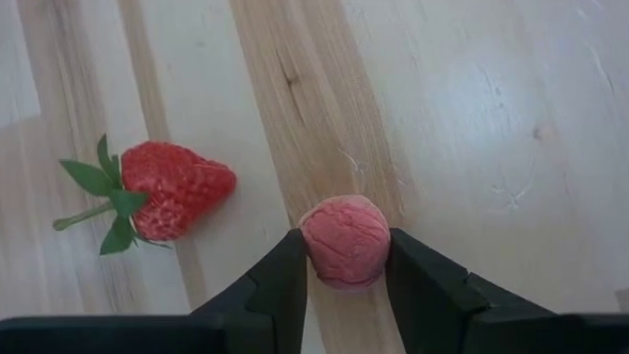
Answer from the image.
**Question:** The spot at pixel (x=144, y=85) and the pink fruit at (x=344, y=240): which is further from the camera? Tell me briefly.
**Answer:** Farther: the spot at pixel (x=144, y=85)

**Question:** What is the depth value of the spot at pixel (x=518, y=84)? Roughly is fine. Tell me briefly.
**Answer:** 4 inches, roughly.

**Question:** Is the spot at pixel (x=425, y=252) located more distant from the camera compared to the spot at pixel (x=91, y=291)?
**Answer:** Nope.

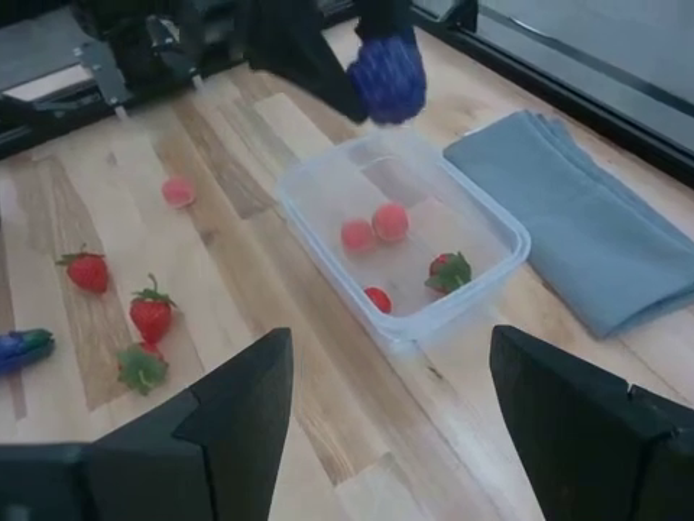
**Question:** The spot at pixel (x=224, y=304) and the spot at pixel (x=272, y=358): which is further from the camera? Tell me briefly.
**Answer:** Farther: the spot at pixel (x=224, y=304)

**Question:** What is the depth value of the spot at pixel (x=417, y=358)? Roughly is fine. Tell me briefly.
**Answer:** 14 inches, roughly.

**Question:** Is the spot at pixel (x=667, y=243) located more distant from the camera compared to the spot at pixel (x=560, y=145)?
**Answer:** Nope.

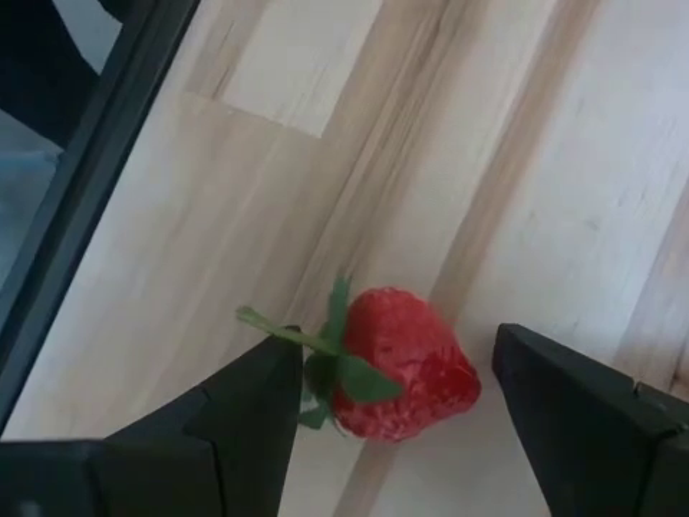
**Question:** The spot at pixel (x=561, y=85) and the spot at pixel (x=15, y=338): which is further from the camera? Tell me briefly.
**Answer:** Farther: the spot at pixel (x=15, y=338)

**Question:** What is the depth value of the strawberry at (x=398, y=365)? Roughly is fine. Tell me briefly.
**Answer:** 4 inches, roughly.

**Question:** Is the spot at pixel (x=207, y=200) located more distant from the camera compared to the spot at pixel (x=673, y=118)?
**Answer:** Yep.

